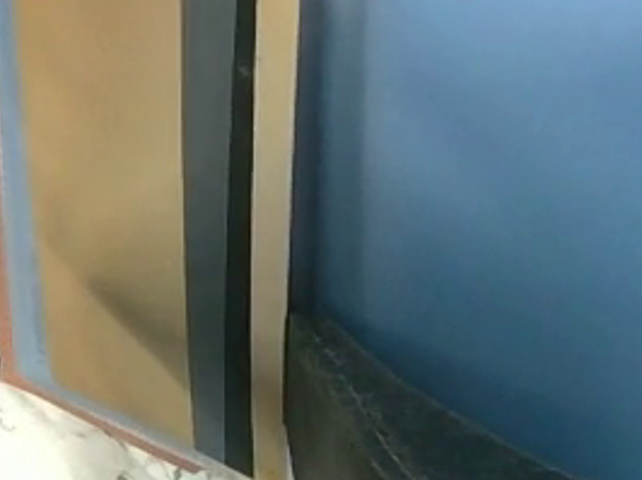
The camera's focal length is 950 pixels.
Find the depth of point (213, 469). Answer in centimeters.
Approximately 16.0 cm.
Compute the depth of point (232, 230) in camera coordinates. Answer in centimeters.
Approximately 13.9 cm.
What's the depth to point (421, 177) (centimeters)?
Approximately 12.5 cm.
At what distance from the camera does point (358, 237) appear (centimeters)?
Approximately 13.3 cm.
Can you tell how far point (404, 430) is from the camera (centimeters)?
Approximately 9.6 cm.
How far are point (25, 34) and point (213, 469) from each other (centimeters)?
Approximately 7.9 cm.
Please report the distance between the lens and point (25, 34). Answer in centimeters.
Approximately 14.9 cm.
